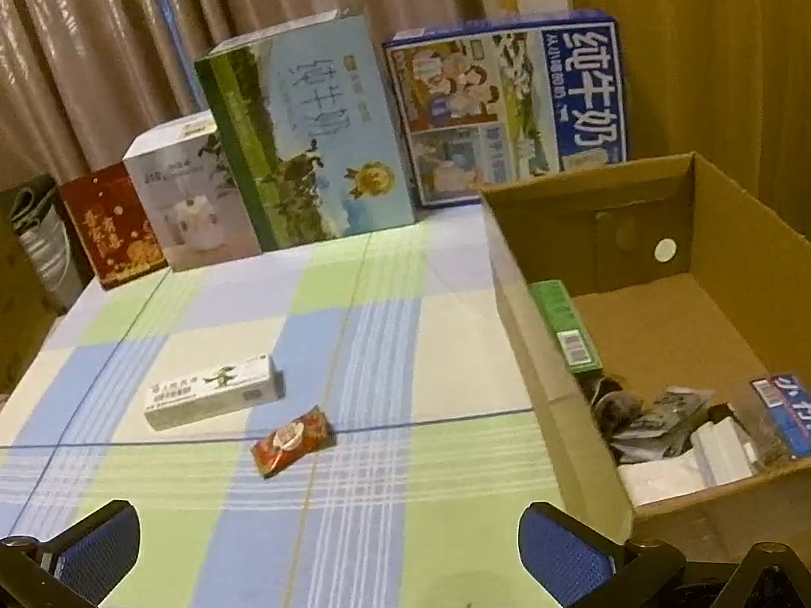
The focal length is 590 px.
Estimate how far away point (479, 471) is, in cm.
40.6
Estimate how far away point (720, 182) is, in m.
0.388
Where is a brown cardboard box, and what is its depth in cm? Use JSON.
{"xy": [747, 301], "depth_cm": 39.5}
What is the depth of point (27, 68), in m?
1.394
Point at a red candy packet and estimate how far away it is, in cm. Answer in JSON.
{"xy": [307, 431], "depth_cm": 46.8}
